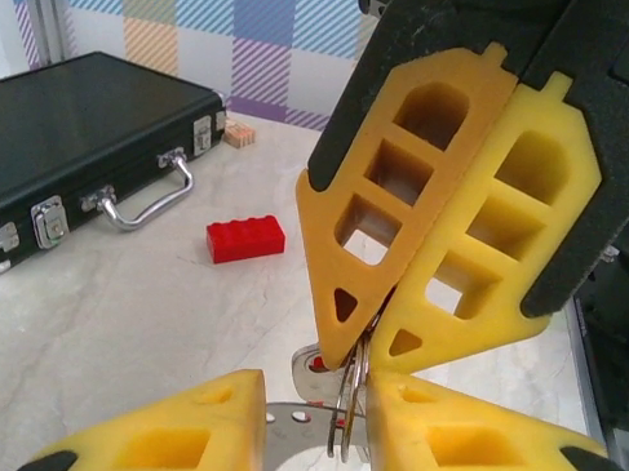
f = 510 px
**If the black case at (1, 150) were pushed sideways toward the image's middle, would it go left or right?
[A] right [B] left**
[A]

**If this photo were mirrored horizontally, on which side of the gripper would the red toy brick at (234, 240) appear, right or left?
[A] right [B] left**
[A]

